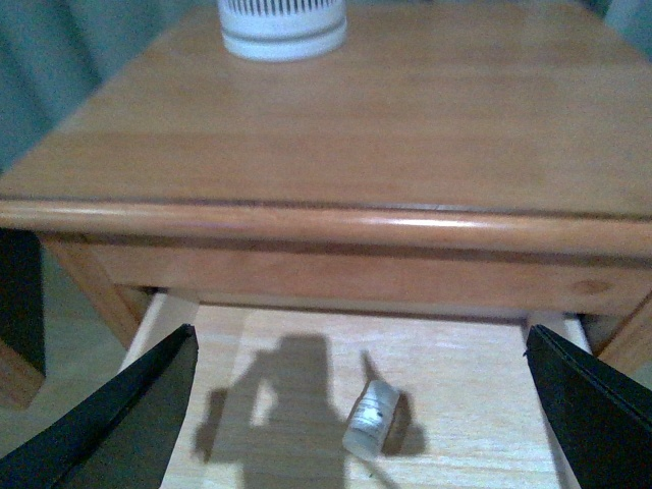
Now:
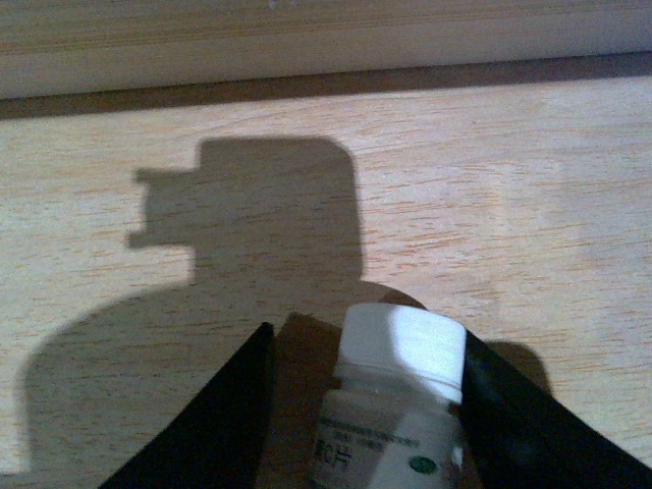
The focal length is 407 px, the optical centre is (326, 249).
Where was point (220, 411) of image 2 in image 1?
on the gripper
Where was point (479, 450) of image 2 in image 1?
on the gripper
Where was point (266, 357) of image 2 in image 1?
on the gripper
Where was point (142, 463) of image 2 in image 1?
on the gripper
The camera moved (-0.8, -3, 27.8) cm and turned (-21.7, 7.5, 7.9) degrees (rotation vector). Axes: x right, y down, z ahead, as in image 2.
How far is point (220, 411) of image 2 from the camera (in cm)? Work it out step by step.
Same point in image 1: it moves with the camera, so can't triangulate
Depth by eye: about 7.2 cm
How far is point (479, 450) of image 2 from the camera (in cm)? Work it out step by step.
Same point in image 1: it moves with the camera, so can't triangulate
Depth by eye: about 8.7 cm
